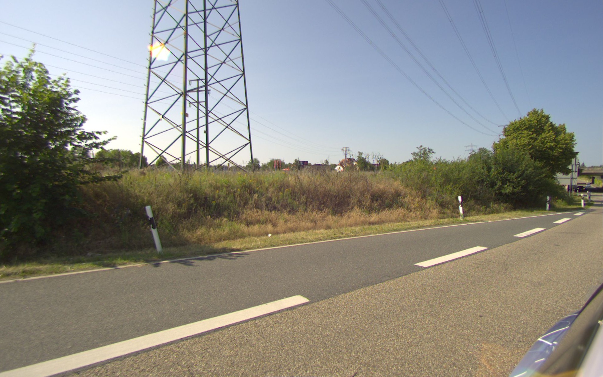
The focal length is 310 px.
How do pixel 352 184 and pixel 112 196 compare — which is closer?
pixel 112 196

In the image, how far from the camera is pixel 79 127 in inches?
358

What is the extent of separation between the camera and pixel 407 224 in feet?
40.7

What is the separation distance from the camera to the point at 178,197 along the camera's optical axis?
10.4 meters

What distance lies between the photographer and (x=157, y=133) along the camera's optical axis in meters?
25.6

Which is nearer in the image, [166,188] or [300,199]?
[166,188]

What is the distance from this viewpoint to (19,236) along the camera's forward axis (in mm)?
7004

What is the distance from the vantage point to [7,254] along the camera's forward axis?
21.8 ft

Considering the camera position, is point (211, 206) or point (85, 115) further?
point (211, 206)

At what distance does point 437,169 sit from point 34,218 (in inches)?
796

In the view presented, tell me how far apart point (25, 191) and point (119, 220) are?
214cm

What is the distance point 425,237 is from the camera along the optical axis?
937 cm

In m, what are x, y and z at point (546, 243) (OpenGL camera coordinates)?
(6.66, -1.52, -8.32)

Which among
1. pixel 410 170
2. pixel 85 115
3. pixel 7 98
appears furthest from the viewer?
pixel 410 170

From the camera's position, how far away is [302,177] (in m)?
14.7

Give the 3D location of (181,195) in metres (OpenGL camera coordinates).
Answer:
(-3.90, -0.34, -10.46)

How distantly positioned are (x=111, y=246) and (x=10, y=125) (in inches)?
131

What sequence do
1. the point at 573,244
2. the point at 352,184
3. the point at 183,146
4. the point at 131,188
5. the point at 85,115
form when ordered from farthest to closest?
the point at 183,146
the point at 352,184
the point at 131,188
the point at 85,115
the point at 573,244

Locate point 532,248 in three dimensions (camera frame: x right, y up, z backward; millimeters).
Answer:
(5746, -1501, -7635)

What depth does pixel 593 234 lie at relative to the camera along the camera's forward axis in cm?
996

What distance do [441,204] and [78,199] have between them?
55.0ft

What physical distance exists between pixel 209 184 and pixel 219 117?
12.3 metres

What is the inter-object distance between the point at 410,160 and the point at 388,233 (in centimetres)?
1317
